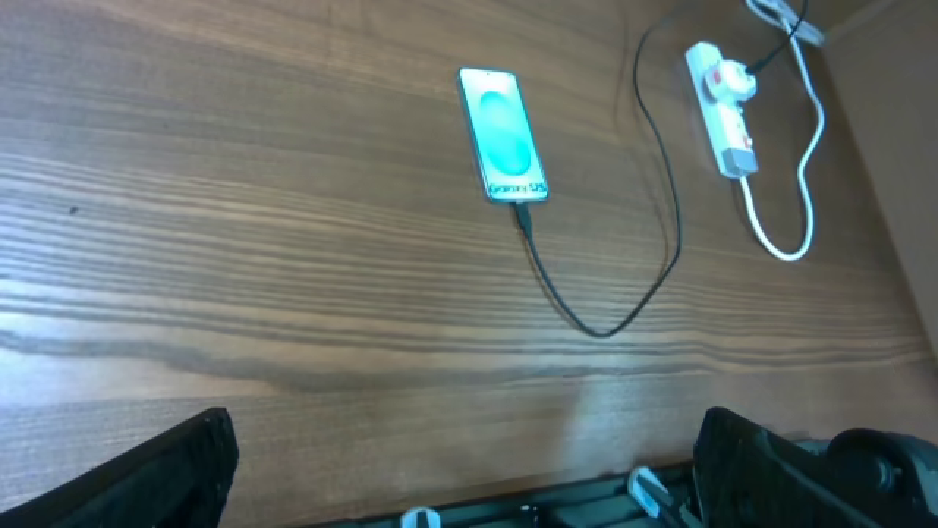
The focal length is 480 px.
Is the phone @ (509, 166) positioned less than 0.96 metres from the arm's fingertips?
Yes
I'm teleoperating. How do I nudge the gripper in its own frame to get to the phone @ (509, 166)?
0.038 metres to the right, 0.046 metres down, 0.388 metres forward
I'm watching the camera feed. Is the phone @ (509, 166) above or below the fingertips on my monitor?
Above
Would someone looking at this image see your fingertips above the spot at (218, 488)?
Yes
